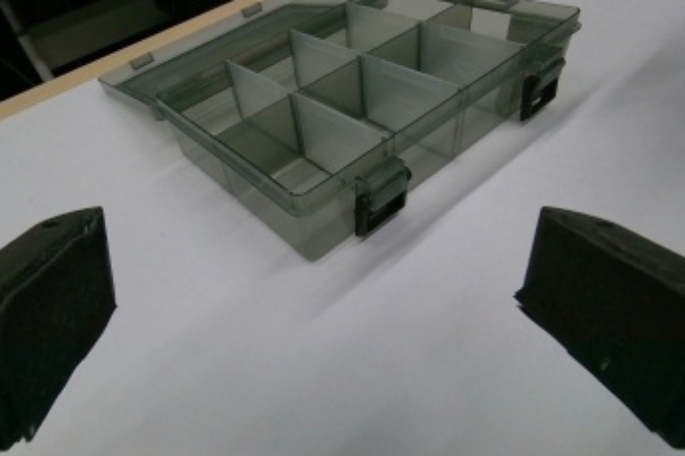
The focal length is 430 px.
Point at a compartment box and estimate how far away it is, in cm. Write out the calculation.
Pixel: (348, 56)
Edge pixels: (203, 169), (562, 5)
Span in pixels = sqrt((562 - 203)^2 + (169 - 5)^2) = 395 px
Physical span ≈ 21.5 cm
Depth = focal length * physical span / span in pixels = 430 * 21.5 / 395 = 23.4 cm
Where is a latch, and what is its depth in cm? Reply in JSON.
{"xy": [382, 187], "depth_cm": 17.5}
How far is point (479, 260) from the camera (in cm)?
17.7
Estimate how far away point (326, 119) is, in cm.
20.5
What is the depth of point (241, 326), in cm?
17.4
